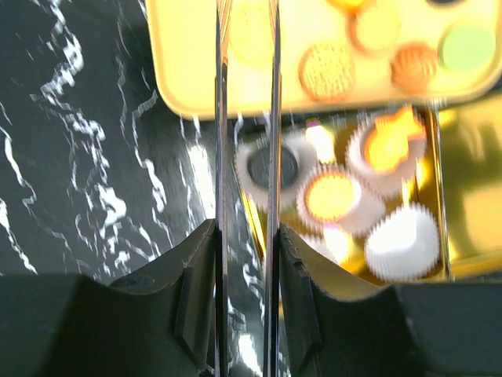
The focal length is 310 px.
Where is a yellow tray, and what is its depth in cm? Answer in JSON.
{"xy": [182, 27], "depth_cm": 27.4}
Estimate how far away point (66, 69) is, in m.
0.290
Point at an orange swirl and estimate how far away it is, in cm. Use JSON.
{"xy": [413, 66], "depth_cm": 26.4}
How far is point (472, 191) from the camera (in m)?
0.307
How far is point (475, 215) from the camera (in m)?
0.313
